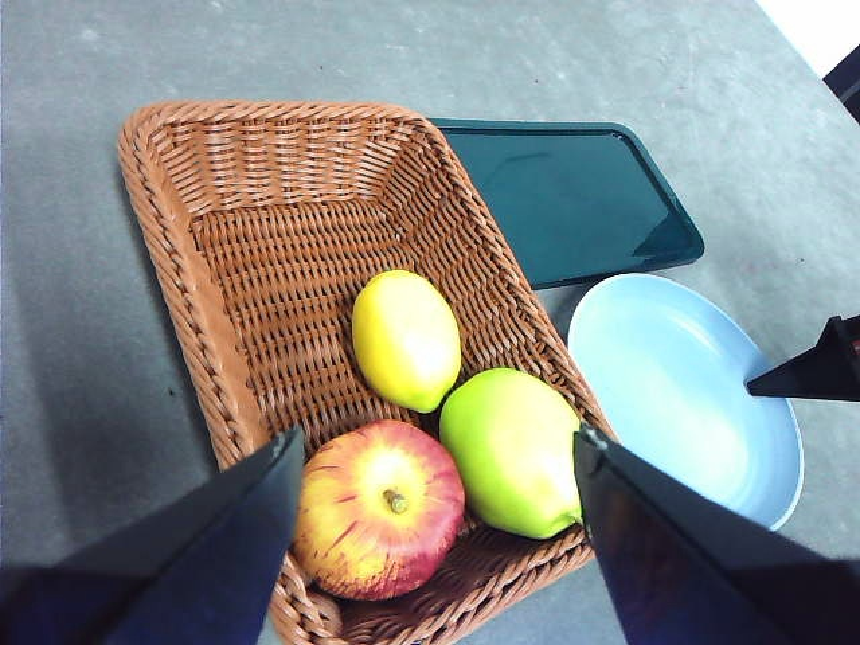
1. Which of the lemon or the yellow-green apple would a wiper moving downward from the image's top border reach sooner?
The lemon
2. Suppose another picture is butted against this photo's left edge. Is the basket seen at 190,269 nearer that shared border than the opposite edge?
Yes
